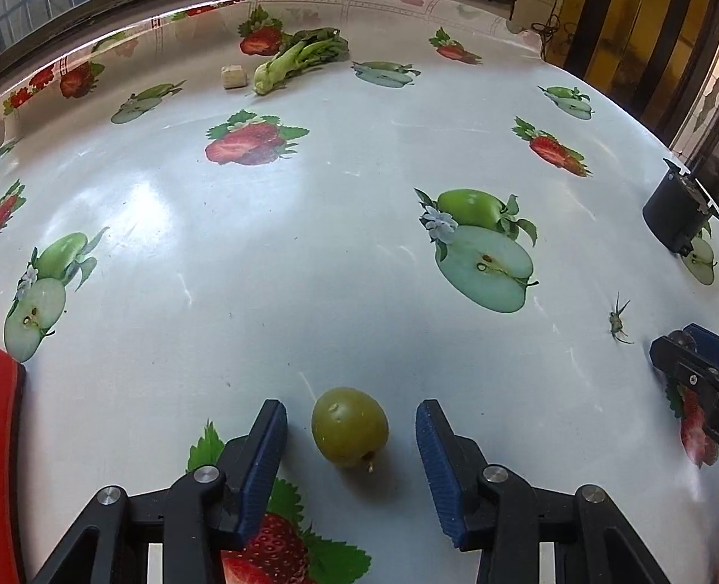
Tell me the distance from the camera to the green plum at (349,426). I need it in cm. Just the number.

10

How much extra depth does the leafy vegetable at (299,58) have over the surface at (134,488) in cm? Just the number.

19

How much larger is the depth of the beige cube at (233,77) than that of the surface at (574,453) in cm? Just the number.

15

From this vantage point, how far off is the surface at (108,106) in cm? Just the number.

28

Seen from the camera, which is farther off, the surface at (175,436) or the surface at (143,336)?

surface at (143,336)

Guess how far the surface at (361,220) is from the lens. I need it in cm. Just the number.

18

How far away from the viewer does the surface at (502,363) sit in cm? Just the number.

14

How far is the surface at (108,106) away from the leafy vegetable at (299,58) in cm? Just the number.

24

